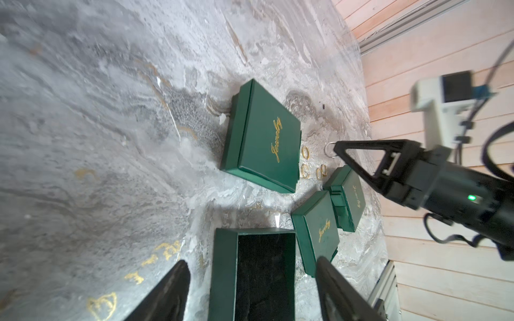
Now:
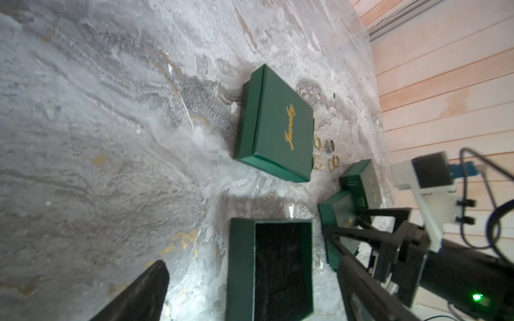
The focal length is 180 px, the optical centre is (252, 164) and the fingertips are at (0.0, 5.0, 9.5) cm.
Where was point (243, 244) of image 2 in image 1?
[226, 255]
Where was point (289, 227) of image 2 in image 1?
[273, 238]
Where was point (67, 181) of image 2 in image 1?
[47, 194]
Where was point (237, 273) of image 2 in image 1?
[219, 283]
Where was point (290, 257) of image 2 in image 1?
[273, 267]
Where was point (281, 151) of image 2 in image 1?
[267, 164]
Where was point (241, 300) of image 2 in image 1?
[222, 311]
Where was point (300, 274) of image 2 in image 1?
[283, 283]
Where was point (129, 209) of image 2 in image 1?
[111, 221]
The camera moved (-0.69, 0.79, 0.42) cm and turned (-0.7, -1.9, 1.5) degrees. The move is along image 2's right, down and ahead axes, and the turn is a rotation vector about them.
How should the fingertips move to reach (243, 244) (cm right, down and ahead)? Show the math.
In image 1: (226, 255)
Lens distortion: small
Corrected for the turn = (226, 255) rotated by (0.7, 1.9, -1.5) degrees = (235, 252)
Parallax in x = 235 − 243 = -8 px, too small to triangulate
Depth by eye ≈ 13.9 cm
Right of the camera ≈ -0.7 cm
Down from the camera ≈ 5.8 cm
From the fingertips = (right, down, depth) − fingertips = (-0.7, 5.8, 13.9) − (0.0, 5.0, 9.5) = (-0.7, 0.8, 4.4) cm
If I closed now, would that point be between the fingertips? no
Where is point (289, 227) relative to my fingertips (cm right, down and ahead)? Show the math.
In image 1: (273, 238)
Lens distortion: small
Corrected for the turn = (273, 238) rotated by (0.7, 1.9, -1.5) degrees = (281, 235)
Parallax in x = 281 − 289 = -8 px, too small to triangulate
Depth by eye ≈ 18.5 cm
Right of the camera ≈ 3.8 cm
Down from the camera ≈ 6.1 cm
From the fingertips = (right, down, depth) − fingertips = (3.8, 6.1, 18.5) − (0.0, 5.0, 9.5) = (3.8, 1.1, 9.0) cm
If I closed now, would that point be between the fingertips? no
